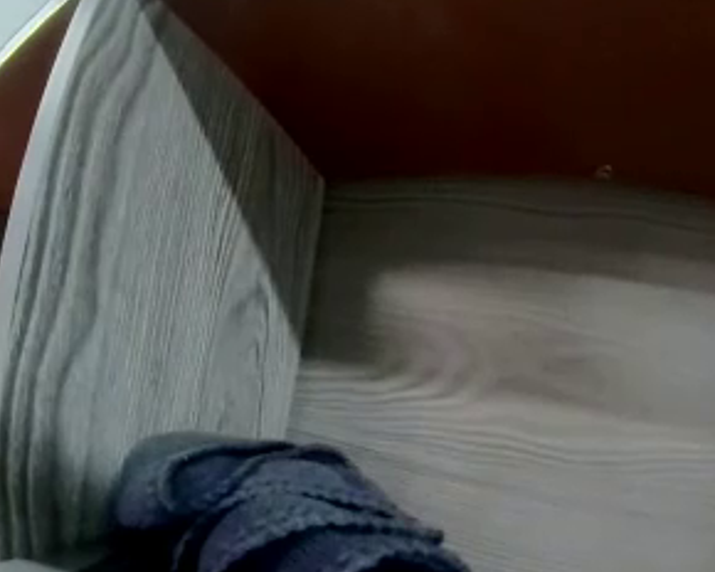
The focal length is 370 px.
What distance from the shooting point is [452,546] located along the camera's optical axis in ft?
0.456

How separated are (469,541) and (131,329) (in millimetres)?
153

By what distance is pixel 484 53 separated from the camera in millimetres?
104

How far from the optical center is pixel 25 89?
10.4 centimetres

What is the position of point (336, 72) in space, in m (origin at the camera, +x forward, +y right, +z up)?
(0.117, -0.003, 0.068)

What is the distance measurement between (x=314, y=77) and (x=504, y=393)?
135mm

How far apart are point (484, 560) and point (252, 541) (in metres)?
0.116

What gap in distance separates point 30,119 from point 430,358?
209 millimetres

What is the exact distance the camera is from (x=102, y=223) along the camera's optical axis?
0.228 ft

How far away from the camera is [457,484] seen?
14.7cm

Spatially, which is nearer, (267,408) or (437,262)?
(267,408)

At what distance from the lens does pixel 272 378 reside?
148mm

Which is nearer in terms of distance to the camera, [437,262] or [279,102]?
[279,102]

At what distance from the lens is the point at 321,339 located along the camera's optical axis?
0.585ft

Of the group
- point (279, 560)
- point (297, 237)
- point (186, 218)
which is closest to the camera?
point (279, 560)

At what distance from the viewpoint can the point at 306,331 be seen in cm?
18.1

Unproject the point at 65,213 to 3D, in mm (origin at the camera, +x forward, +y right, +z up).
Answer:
(61, -57, 18)

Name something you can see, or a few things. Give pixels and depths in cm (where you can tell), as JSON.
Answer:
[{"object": "dark blue cloth", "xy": [292, 501], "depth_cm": 8.3}, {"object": "upright divider", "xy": [139, 274], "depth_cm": 8.0}, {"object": "wood-grain back panel", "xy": [597, 395]}]
